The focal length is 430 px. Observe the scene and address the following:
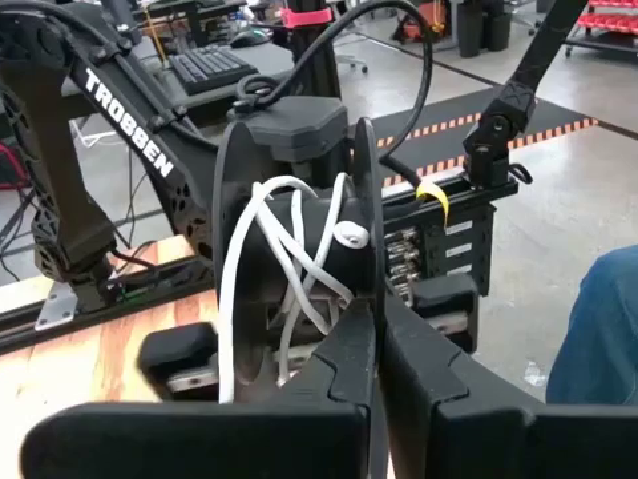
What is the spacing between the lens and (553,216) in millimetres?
1768

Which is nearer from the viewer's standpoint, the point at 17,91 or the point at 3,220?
the point at 17,91

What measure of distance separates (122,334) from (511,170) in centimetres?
60.9

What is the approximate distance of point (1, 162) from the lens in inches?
119.26

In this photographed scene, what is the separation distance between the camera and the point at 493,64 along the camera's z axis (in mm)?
3606

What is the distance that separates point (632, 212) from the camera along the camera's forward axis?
1.684 meters

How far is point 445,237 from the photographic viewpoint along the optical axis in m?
0.666

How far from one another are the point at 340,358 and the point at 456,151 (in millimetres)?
2510

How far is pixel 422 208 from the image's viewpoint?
657mm

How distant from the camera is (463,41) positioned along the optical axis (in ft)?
12.707

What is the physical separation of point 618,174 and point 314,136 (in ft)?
7.177

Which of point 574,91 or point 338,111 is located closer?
point 338,111

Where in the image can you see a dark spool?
(287,253)

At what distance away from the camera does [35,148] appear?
0.433m

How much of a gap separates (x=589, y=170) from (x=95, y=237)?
2.169m

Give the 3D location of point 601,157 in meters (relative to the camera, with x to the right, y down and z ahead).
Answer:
(1.414, -0.409, 2.081)

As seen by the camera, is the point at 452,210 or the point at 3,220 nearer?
the point at 452,210

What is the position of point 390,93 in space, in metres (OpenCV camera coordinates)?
(0.573, -1.165, 3.435)
